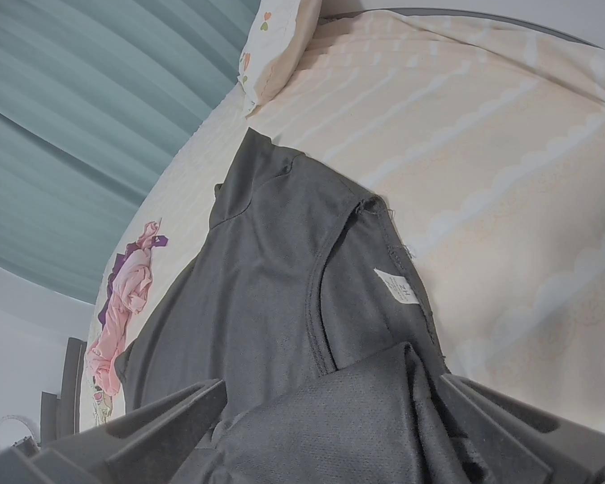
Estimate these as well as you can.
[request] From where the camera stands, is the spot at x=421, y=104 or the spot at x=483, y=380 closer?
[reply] spot at x=483, y=380
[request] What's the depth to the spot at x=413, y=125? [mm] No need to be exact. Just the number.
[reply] 201
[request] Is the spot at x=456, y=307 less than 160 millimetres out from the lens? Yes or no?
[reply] Yes
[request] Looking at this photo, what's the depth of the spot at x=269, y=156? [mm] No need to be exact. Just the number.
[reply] 317
